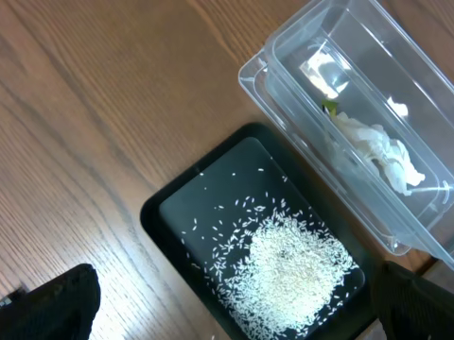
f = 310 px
Prompt: how far left or right do the fingers have to go to be in line with the black tray near (251, 168)
a. 2.3 cm left b. 2.3 cm right
Response: b. 2.3 cm right

Prompt: How much more forward travel do the fingers need to be level with the black tray near (251, 168)?
a. 29.0 cm b. 17.3 cm
Response: a. 29.0 cm

